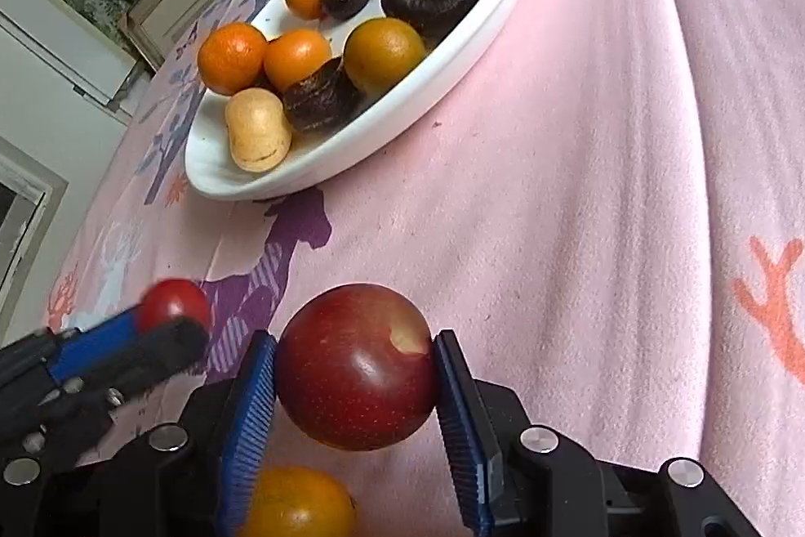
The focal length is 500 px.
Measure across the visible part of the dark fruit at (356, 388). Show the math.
Actual size ≈ 3.9 cm
Edges: (342, 286), (365, 450)
Size in pixels = sqrt((365 - 342)^2 + (450 - 286)^2) = 166 px
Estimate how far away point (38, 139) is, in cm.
126.5
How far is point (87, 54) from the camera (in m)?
1.405
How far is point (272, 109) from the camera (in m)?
0.246
